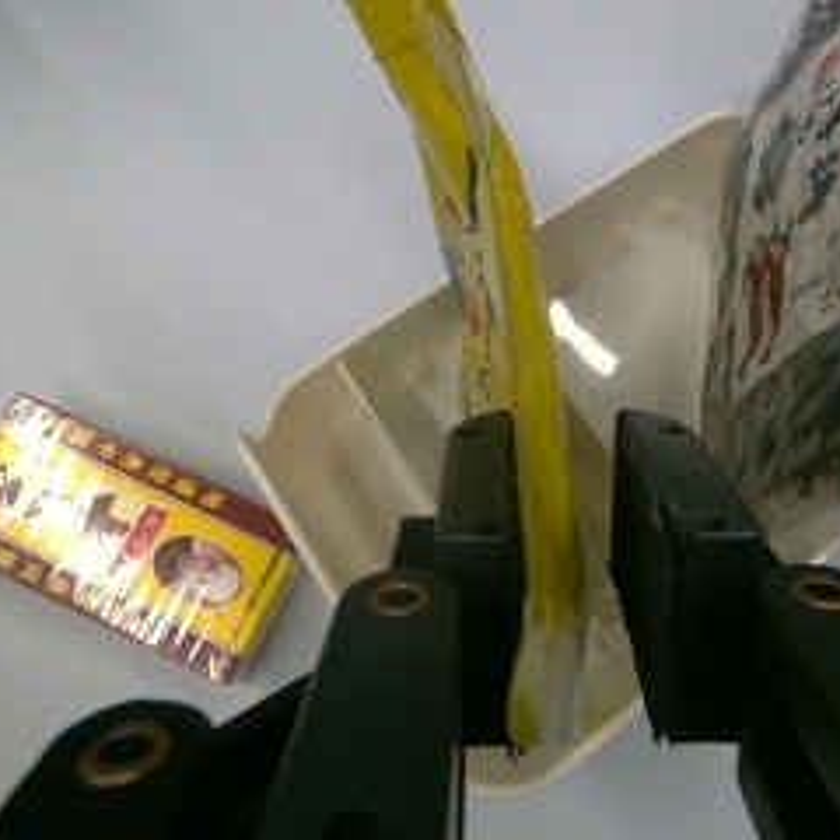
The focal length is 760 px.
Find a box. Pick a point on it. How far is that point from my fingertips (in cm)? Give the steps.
Where the fingertips would meet: at (563, 464), depth ≈ 11.2 cm
Box: at (110, 530), depth ≈ 26.6 cm
Ahead = object depth - fingertip depth = 26.6 - 11.2 = 15.4 cm
Right of the fingertips ≈ -14.6 cm
Down from the fingertips ≈ 3.2 cm
Distance = √(ahead² + right² + down²) = √(15.4² + (-14.6)² + 3.2²) = 21.5 cm
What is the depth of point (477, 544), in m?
0.075
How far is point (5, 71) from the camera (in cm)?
34.1
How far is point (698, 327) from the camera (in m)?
0.319
